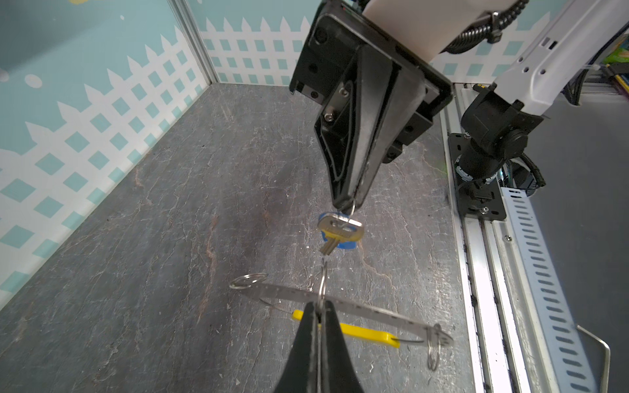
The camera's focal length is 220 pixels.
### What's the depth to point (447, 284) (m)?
Somewhere near 0.32 meters.

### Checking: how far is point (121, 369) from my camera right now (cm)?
Point (121, 369) sits about 30 centimeters away.

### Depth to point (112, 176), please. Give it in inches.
That's 21 inches.

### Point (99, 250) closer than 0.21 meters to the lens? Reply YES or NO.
NO.

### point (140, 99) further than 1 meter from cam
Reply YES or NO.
NO.

